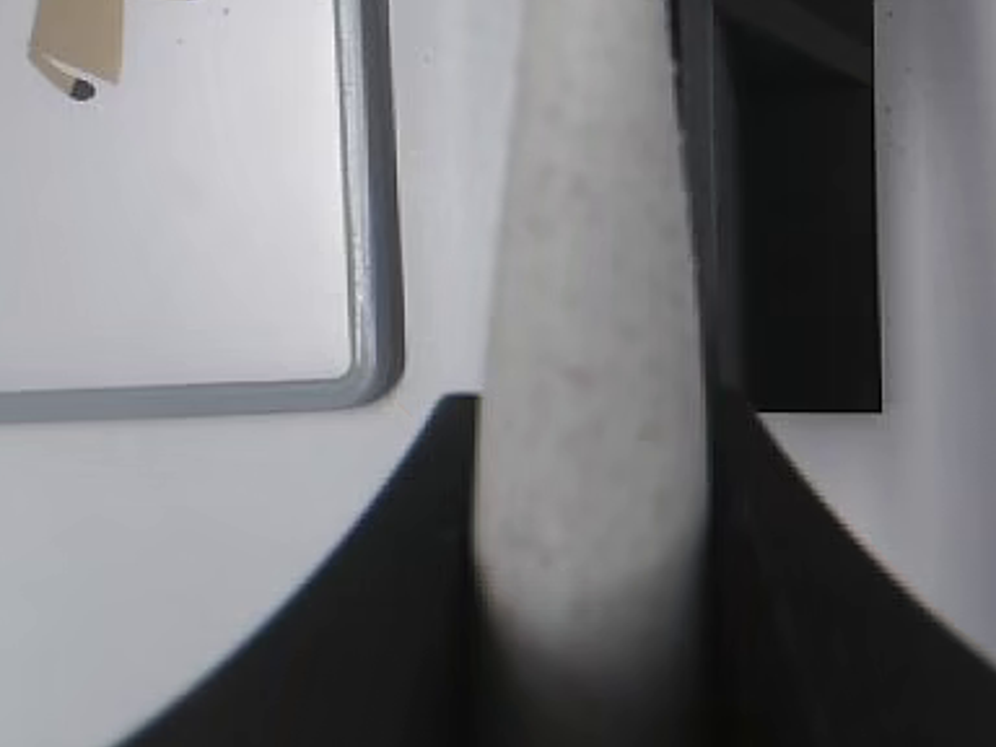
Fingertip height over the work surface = 7.1 inches
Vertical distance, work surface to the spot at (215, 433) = 0.0 inches
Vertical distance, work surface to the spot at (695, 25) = 4.8 inches
